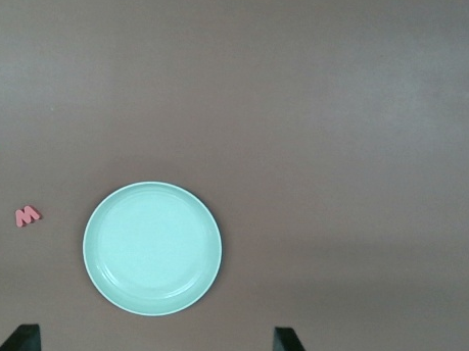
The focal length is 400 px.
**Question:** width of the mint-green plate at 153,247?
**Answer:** About 197 mm.

